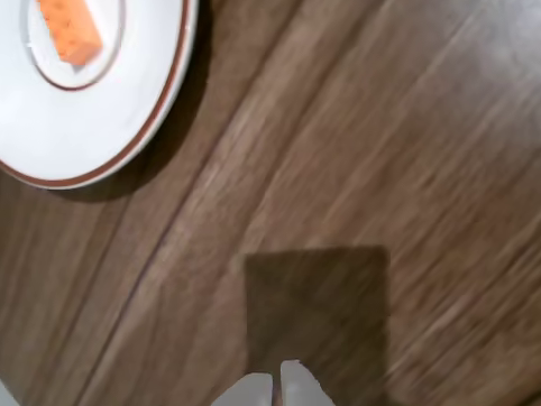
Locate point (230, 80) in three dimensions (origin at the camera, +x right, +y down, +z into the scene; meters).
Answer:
(-0.016, -0.049, 0.160)

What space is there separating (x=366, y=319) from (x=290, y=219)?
0.152 feet

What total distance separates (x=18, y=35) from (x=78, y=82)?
0.05 meters

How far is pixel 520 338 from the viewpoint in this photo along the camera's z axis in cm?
12.4

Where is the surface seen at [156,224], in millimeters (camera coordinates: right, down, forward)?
(-54, 10, 181)

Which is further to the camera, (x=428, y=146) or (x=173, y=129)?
(x=173, y=129)

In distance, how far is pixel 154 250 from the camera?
0.18 m

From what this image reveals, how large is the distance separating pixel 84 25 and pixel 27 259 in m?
0.14

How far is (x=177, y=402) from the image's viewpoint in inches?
7.27

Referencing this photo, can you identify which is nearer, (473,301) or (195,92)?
(473,301)

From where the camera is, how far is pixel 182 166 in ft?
0.57

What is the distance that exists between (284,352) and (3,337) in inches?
8.42

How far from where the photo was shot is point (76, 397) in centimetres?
22.0

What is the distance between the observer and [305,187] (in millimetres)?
150

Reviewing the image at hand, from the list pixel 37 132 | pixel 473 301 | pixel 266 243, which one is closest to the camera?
pixel 473 301

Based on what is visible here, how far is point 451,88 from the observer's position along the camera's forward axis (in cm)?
12.9

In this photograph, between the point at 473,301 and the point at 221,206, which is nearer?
the point at 473,301

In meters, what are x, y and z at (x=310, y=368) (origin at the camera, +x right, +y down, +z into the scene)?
(0.016, 0.066, 0.153)

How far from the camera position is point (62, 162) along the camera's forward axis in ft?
0.56

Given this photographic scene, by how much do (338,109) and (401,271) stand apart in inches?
2.39

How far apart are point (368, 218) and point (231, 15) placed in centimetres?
9.5

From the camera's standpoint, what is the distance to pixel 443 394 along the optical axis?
13.3cm

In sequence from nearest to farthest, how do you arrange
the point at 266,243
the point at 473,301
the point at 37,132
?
the point at 473,301, the point at 266,243, the point at 37,132
